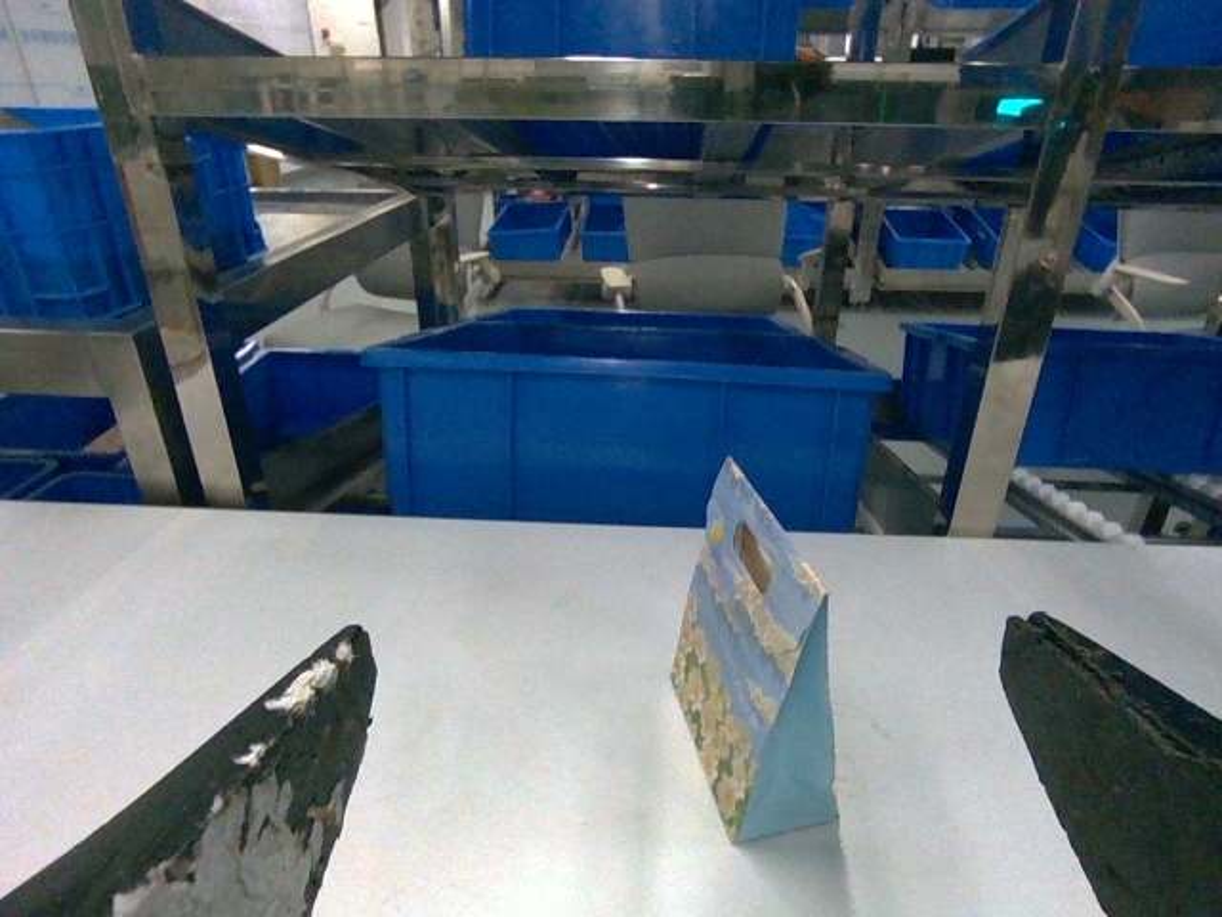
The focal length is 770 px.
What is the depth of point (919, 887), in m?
0.36
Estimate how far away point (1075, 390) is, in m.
0.99
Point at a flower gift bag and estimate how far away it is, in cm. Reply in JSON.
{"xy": [749, 673], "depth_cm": 37.1}
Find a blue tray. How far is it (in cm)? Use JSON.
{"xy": [545, 421], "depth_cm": 69.7}
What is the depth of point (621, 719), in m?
0.45
